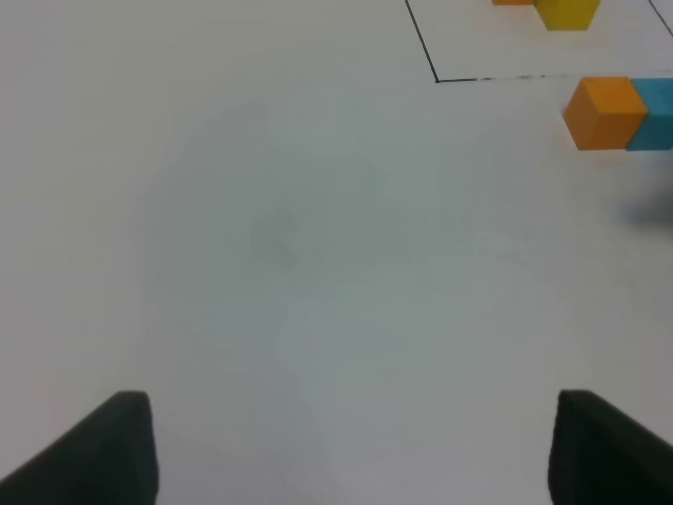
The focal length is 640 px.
For the sky blue cube at column 653, row 115, what's the left/right correction for the gripper? Answer: 22.5 cm to the right
In the approach direction, what's the distance between the fingertips and the sky blue cube at column 653, row 115? Answer: 36.8 cm
